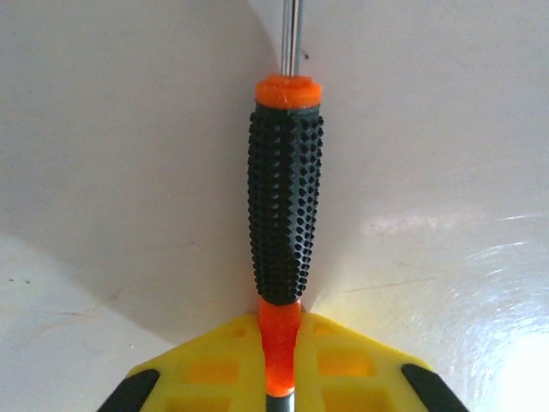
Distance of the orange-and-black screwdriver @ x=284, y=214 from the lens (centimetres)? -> 6.5
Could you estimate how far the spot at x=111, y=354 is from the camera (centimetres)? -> 9.3
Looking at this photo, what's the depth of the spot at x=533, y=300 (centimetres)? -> 8.7
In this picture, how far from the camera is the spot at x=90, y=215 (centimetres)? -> 7.1
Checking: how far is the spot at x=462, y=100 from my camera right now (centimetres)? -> 6.1
